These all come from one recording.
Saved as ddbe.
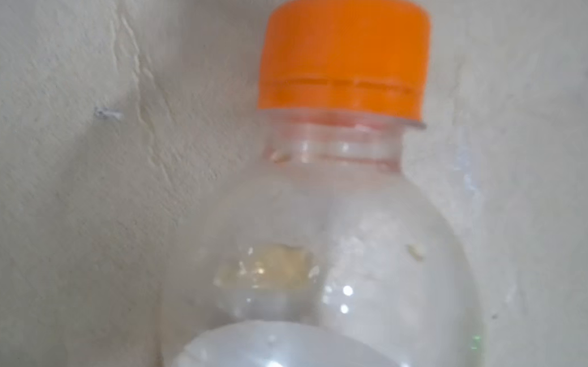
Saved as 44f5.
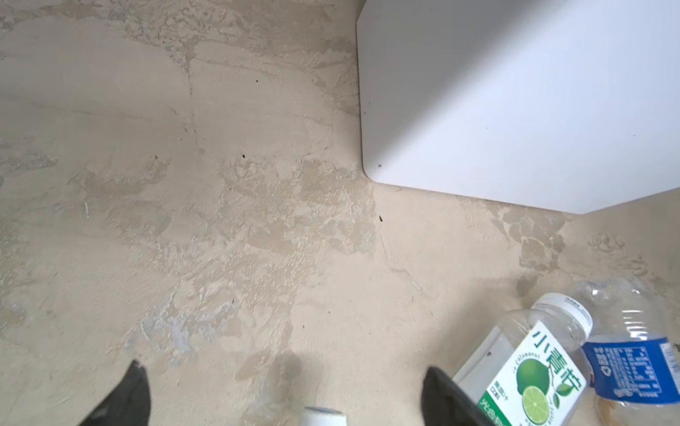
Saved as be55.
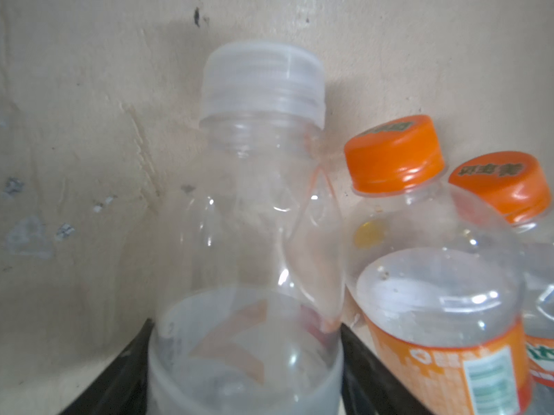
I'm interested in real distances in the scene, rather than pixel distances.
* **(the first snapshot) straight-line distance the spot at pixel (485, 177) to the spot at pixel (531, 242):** 1.1 inches.
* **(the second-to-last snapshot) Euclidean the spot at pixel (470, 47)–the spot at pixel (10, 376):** 13.1 inches.
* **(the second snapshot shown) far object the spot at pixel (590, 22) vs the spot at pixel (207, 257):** The spot at pixel (207, 257).
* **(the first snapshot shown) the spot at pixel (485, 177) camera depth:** 5.1 inches.
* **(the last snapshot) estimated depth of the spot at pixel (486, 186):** 4.6 inches.
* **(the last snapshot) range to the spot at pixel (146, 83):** 3.4 inches.
